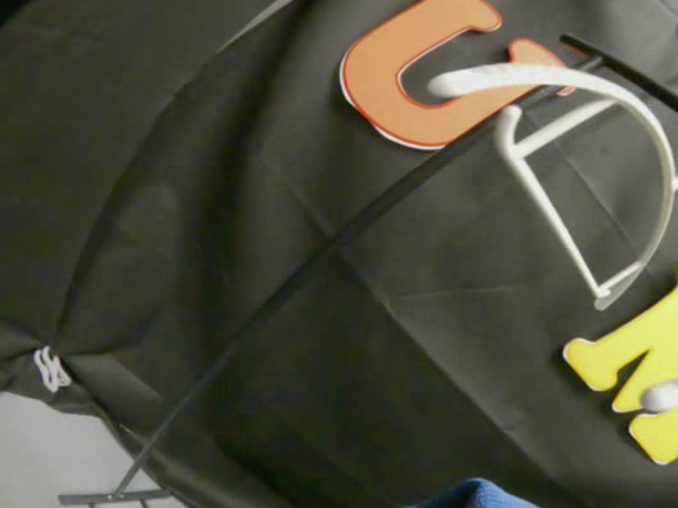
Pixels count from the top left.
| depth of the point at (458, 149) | 0.316 metres |
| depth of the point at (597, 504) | 0.464 metres |
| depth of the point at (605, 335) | 0.445 metres |
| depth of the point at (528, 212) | 0.483 metres |
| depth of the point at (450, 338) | 0.527 metres |
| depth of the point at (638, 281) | 0.427 metres |
